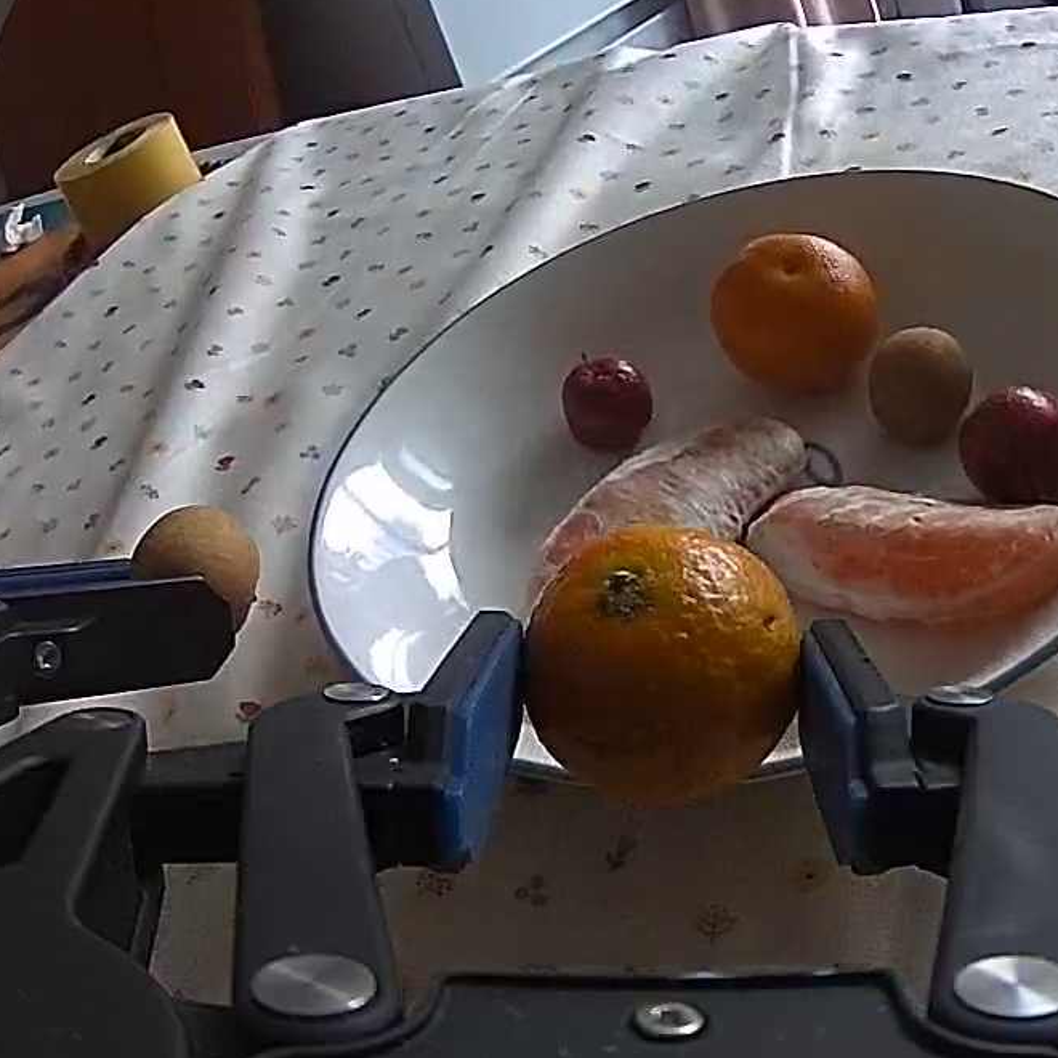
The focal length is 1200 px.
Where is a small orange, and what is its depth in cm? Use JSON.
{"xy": [797, 319], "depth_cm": 29.9}
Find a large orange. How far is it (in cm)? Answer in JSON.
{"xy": [664, 645], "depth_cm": 12.6}
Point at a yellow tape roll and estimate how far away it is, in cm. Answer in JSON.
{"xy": [113, 181], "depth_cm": 61.5}
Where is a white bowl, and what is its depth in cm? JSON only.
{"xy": [441, 500], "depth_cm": 30.2}
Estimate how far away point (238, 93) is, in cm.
113.1
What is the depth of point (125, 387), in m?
0.463
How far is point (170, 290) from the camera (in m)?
0.537
